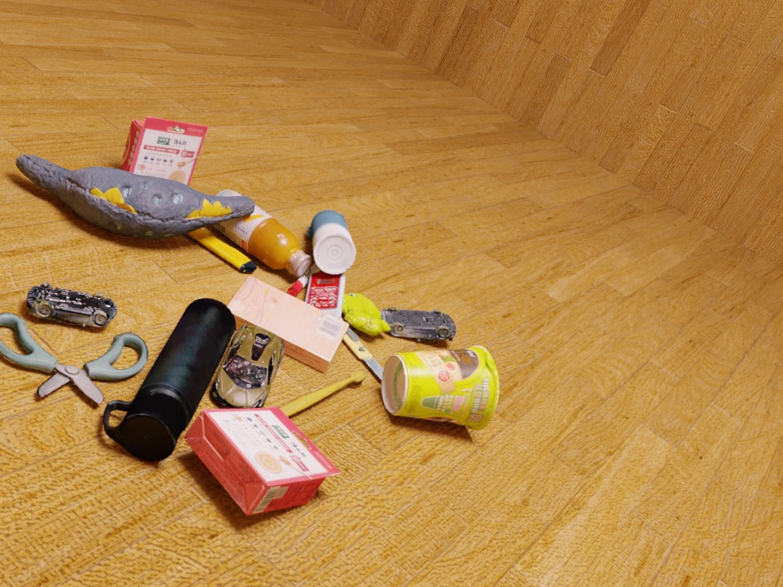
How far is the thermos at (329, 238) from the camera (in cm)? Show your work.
Edges: (320, 211), (343, 273)
Physical span parallel to the image plane ~ 10.7 cm
Span in the image = sqrt((343 - 320)**2 + (273 - 211)**2) = 66 px
Focal length ~ 810 px
Depth = focal length * physical span / span in the image = 810 * 10.7 / 66 = 131.3 cm
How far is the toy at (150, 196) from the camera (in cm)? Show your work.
Edges: (16, 164), (251, 214)
Physical span parallel to the image plane ~ 34.9 cm
Span in the image = sqrt((251 - 16)**2 + (214 - 164)**2) = 240 px
Depth = focal length * physical span / span in the image = 810 * 34.9 / 240 = 117.8 cm
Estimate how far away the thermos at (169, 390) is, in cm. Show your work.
Edges: (232, 313), (122, 447)
Physical span parallel to the image plane ~ 19.4 cm
Span in the image = sqrt((232 - 122)**2 + (447 - 313)**2) = 173 px
Depth = focal length * physical span / span in the image = 810 * 19.4 / 173 = 90.8 cm
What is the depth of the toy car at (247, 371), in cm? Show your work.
Edges: (262, 328), (232, 407)
Physical span parallel to the image plane ~ 10.3 cm
Span in the image = sqrt((262 - 232)**2 + (407 - 328)**2) = 85 px
Depth = focal length * physical span / span in the image = 810 * 10.3 / 85 = 98.2 cm
